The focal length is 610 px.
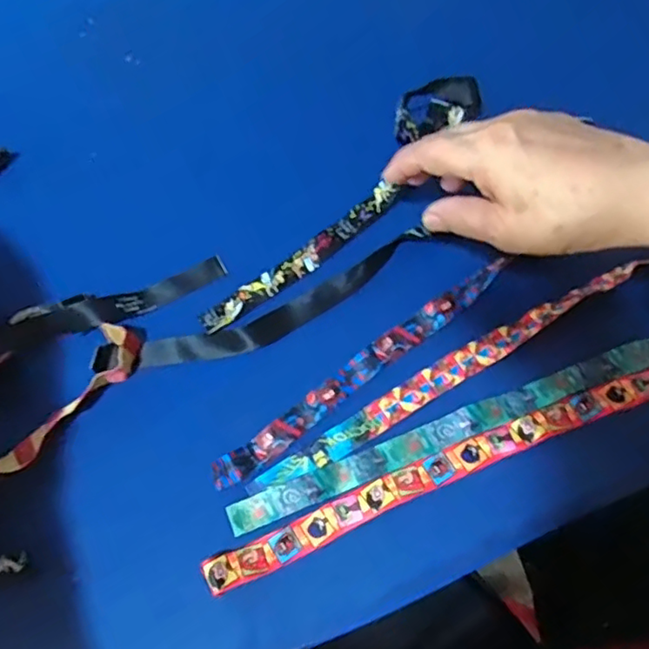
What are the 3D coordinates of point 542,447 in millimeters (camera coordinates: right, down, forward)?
(143, 81, 398)

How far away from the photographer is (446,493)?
389mm

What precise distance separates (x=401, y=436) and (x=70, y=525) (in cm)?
21.9

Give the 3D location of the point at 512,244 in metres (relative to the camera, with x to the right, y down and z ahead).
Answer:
(0.106, -0.045, 0.342)

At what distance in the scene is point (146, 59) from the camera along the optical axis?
2.086ft

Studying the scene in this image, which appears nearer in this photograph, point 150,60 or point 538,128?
point 538,128

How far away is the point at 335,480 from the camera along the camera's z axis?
0.39 meters

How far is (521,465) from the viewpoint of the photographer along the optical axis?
39.4 cm

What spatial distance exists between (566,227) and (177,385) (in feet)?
0.89

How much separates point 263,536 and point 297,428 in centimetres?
7.1

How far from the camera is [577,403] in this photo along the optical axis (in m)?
0.41

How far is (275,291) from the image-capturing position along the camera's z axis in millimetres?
446

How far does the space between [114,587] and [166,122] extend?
479 millimetres

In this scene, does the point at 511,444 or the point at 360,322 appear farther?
the point at 360,322

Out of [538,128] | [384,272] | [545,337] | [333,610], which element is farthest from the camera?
[384,272]

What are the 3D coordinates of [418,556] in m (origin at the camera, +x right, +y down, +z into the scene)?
(0.060, 0.148, 0.387)

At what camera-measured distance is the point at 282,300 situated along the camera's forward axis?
43.5cm

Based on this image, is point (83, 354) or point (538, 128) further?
point (83, 354)

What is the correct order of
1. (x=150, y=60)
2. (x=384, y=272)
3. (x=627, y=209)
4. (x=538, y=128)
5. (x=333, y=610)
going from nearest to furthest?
(x=627, y=209), (x=538, y=128), (x=333, y=610), (x=384, y=272), (x=150, y=60)

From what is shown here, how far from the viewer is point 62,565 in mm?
376

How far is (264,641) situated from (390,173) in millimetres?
310

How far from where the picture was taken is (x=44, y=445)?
1.297ft

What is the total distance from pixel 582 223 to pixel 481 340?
5.40 inches
